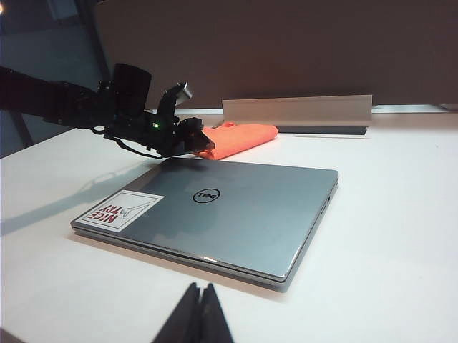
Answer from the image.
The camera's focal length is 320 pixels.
How far left/right must the TCP travel to sit in line with the white-and-red sticker at column 119, row 210?
Answer: Close to 15.8 cm left.
How far should the end effector advance along its axis to be level with the white-and-red sticker at column 119, row 210?
Answer: 30.0 cm.
